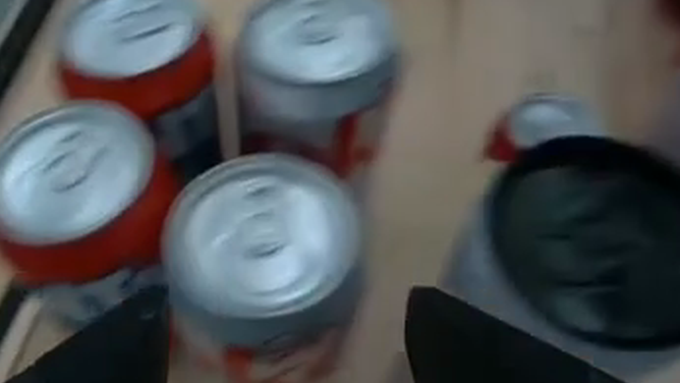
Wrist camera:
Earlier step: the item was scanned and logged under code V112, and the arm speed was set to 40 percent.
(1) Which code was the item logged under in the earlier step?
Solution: V112
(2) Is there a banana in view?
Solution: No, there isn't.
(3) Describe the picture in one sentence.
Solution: A blurry view from above shows several upright drink cans on a light wood-coloured surface, with the dark tips of a gripper at the bottom edge.
(4) More than 4 inches between the camera and point 545,211?
Solution: Yes.
(5) Give me the depth of the black-topped can near 606,242.
Solution: That's 6.0 inches.
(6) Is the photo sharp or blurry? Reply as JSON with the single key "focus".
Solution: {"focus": "blurry"}
